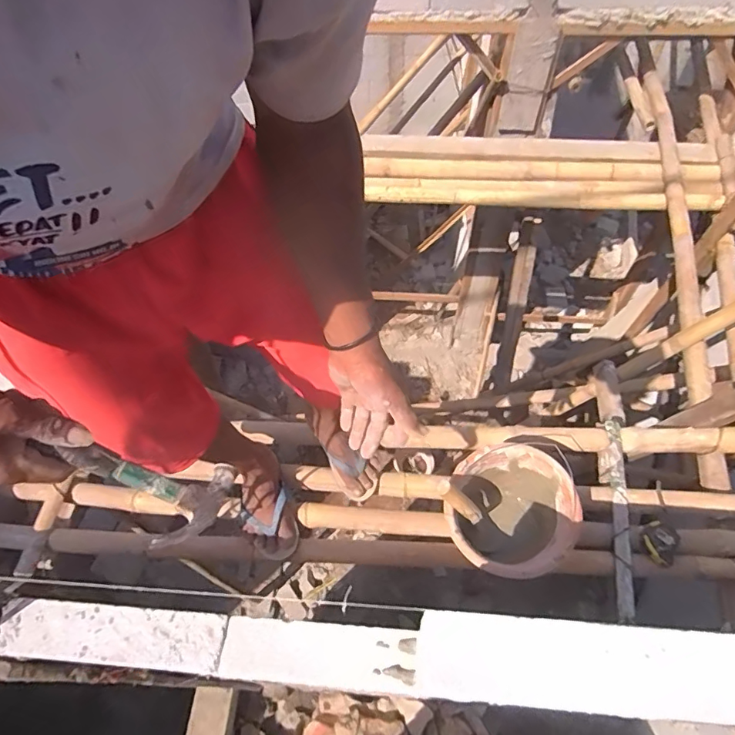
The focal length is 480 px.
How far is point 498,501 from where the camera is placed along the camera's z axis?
1080mm

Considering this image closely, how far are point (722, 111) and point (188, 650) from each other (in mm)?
2506

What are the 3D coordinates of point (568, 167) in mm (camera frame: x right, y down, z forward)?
(754, -751, 1806)

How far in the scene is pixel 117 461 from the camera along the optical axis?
440 millimetres

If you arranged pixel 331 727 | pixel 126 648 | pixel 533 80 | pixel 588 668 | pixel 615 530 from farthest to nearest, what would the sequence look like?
1. pixel 331 727
2. pixel 533 80
3. pixel 588 668
4. pixel 615 530
5. pixel 126 648

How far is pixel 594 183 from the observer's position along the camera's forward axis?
1727mm

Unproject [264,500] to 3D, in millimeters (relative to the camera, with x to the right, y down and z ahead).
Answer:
(-225, 291, 1053)

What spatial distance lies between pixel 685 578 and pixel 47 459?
118.7 centimetres

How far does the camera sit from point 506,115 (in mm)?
2012

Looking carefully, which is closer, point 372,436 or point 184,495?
point 184,495

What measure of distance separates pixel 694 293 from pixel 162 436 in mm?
1456

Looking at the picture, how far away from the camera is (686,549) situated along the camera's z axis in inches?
40.16

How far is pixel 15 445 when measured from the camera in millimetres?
393

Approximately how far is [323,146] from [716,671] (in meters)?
1.234

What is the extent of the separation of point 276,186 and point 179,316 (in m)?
0.221

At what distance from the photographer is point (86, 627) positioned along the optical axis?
2.258ft

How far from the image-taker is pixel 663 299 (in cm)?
198.0

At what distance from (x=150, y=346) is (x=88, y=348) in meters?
0.070

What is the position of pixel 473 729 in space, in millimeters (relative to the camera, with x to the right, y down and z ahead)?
(478, 1636, 2171)

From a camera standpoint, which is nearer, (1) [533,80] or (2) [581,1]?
(2) [581,1]

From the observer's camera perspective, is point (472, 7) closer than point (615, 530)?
No

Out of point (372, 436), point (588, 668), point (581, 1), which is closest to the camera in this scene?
point (372, 436)

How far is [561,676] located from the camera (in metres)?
1.240
